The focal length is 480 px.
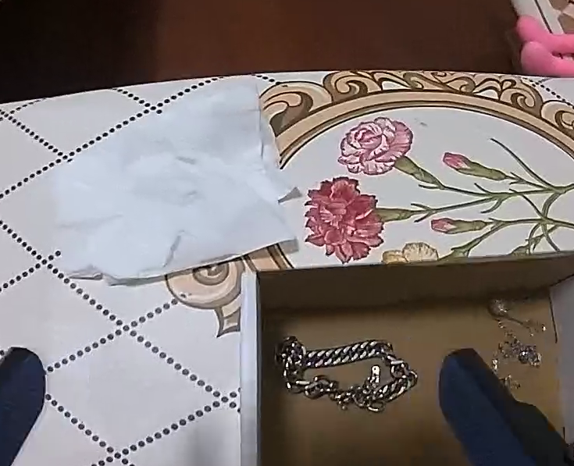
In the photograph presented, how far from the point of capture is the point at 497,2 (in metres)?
0.956

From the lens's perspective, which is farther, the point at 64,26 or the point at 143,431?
the point at 64,26

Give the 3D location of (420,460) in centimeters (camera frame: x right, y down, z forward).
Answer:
(7.0, 11.5, 21.8)

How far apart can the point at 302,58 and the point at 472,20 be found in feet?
1.354

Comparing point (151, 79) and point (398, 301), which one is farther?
point (151, 79)

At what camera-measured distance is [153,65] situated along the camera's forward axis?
84.2 cm

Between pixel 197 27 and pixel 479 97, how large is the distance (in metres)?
0.729

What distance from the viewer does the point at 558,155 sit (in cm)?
28.5

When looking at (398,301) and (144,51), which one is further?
(144,51)

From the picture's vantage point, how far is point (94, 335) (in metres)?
0.234

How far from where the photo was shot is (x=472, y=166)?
0.913 ft

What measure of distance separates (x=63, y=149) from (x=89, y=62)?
0.682 meters

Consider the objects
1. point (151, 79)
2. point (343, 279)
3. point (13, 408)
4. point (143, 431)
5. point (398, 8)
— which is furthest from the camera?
point (398, 8)

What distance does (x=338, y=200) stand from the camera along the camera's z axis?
26.6 cm

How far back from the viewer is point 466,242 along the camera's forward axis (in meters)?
0.261

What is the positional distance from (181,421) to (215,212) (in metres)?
0.111

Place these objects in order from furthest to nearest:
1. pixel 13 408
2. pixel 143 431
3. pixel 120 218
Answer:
1. pixel 120 218
2. pixel 143 431
3. pixel 13 408

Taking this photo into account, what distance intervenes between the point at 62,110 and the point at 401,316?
243 millimetres

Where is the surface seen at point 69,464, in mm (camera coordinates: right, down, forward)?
(-109, 122, 209)

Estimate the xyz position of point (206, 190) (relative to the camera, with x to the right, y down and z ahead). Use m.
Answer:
(-0.043, -0.023, 0.257)

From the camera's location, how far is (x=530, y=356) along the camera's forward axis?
0.236m

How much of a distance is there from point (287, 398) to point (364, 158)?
14.1 centimetres

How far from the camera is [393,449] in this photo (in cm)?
22.0
